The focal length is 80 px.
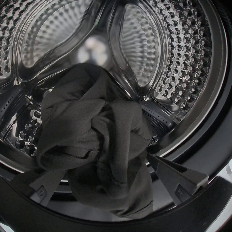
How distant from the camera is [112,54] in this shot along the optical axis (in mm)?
176

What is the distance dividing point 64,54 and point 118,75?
16.3 cm

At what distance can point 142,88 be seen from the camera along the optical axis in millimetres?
291

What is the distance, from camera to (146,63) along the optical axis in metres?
0.237

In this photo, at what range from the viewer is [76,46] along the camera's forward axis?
0.423ft

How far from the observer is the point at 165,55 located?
200 mm

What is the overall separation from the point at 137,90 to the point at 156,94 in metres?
0.081

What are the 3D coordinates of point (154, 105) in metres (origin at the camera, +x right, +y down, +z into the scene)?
(0.135, -0.038, 0.263)

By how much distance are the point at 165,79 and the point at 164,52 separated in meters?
0.093

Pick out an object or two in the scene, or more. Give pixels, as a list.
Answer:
- dark garment (97, 135)

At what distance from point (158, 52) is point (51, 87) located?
1.200 ft

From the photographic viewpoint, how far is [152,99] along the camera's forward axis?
29.6 centimetres

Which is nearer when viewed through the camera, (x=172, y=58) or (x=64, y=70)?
(x=64, y=70)

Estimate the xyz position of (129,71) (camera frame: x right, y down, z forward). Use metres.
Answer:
(0.045, -0.144, 0.234)

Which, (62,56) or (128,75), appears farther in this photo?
(128,75)

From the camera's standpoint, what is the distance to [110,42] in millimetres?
151

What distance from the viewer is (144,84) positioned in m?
0.284
